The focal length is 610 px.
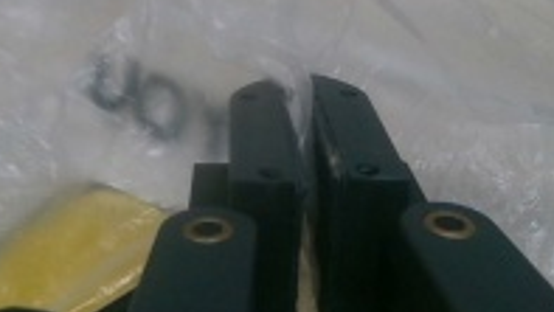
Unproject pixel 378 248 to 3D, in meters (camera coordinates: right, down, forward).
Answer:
(0.012, 0.011, 0.079)

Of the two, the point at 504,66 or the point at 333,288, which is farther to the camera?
the point at 504,66

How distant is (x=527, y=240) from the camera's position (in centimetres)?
12.1

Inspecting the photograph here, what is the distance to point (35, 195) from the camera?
12.5 centimetres

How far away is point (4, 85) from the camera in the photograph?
145 mm

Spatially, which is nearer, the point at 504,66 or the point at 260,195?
the point at 260,195

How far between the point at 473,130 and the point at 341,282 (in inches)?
2.81

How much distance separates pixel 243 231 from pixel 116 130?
0.077 meters

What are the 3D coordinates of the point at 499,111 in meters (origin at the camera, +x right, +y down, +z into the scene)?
(0.051, -0.011, 0.144)

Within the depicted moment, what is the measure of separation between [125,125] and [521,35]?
0.341ft

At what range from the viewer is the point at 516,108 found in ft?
0.474

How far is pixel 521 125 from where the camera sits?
140mm

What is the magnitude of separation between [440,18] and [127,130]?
87mm

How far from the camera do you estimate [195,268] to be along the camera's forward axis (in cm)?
6.4

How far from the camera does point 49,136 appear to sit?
5.34 inches

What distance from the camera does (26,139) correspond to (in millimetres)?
135

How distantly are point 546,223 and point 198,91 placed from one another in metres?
0.077

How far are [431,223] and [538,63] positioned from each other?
0.100 m

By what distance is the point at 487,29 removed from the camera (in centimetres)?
16.2

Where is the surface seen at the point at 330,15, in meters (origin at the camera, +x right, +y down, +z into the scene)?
(0.014, -0.038, 0.162)
